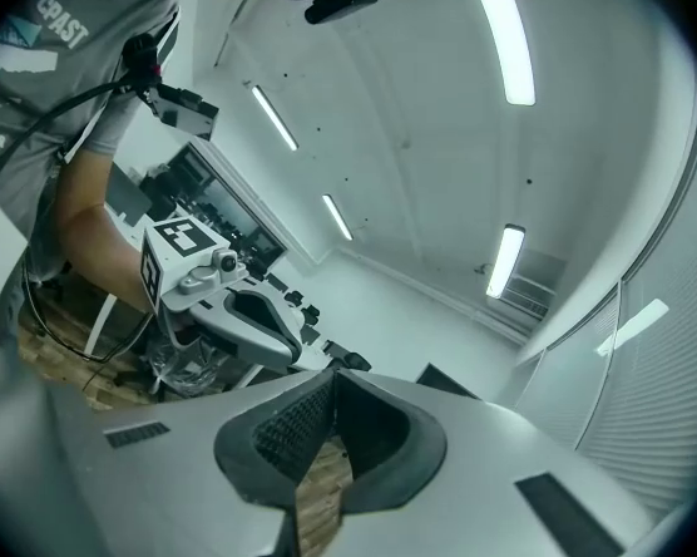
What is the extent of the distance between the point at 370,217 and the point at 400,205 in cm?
106.7

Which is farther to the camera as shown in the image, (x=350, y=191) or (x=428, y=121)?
(x=350, y=191)

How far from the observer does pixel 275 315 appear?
0.190 metres

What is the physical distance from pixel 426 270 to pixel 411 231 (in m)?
1.058

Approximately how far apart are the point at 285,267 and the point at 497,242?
201.03 inches

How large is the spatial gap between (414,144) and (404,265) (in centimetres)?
272.8

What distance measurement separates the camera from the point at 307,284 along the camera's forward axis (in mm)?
5745

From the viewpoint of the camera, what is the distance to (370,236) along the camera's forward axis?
5.007m

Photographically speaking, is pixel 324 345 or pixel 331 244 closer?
pixel 324 345

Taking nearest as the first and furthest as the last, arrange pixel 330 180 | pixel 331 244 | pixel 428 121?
pixel 428 121
pixel 330 180
pixel 331 244

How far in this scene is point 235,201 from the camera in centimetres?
406.3

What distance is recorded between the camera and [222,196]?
3.841 m

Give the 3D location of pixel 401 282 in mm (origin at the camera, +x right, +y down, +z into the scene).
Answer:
(1285, 105, 4491)

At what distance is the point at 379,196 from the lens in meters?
3.624

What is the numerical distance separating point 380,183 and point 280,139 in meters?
2.630

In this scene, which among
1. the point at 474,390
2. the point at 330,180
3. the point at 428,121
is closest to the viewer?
the point at 428,121

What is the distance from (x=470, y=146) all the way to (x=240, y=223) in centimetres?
500.9

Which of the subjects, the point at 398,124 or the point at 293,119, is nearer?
the point at 398,124

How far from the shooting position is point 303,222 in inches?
202.57

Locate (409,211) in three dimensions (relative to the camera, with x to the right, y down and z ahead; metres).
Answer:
(1.149, -1.256, 3.380)

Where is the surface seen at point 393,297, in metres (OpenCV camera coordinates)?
(1.041, 0.452, 4.361)

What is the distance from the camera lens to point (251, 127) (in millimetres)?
3267

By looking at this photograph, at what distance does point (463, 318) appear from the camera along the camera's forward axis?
3447mm
